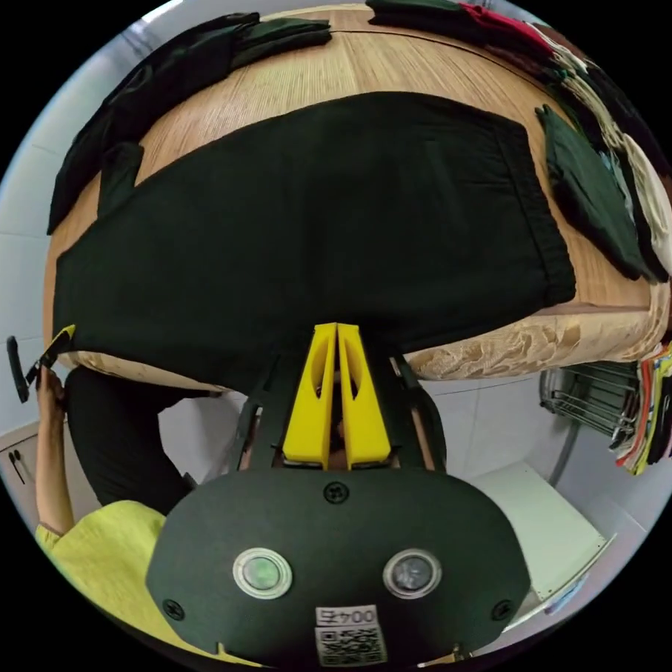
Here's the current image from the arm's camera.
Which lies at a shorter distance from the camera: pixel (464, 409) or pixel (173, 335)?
Pixel (173, 335)
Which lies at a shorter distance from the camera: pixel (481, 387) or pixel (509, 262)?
Pixel (509, 262)
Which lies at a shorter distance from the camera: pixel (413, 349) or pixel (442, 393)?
Pixel (413, 349)
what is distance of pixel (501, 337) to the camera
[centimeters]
Approximately 19.9 cm
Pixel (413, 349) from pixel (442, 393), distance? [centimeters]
Approximately 78.4 cm
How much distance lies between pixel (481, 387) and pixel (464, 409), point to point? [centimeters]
Approximately 12.7 cm
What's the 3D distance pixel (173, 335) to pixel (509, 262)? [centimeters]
Approximately 41.3 cm
